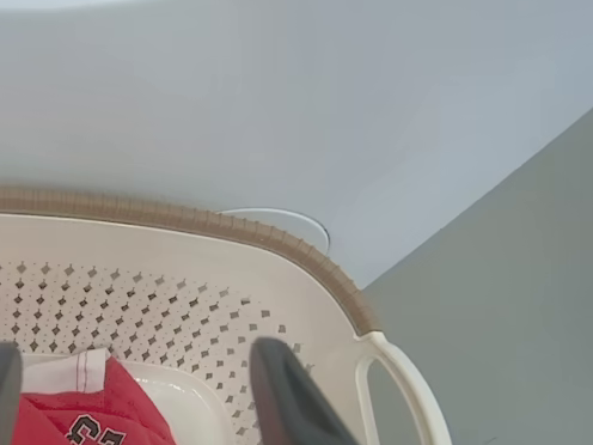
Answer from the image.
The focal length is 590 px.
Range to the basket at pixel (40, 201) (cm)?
24.8 centimetres from the camera.

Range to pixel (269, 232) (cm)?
29.6 centimetres from the camera.

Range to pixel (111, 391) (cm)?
32.4 centimetres from the camera.

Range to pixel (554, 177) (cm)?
67.7 centimetres from the camera.

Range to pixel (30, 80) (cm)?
19.8 centimetres from the camera.

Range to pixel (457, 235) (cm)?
56.5 centimetres from the camera.

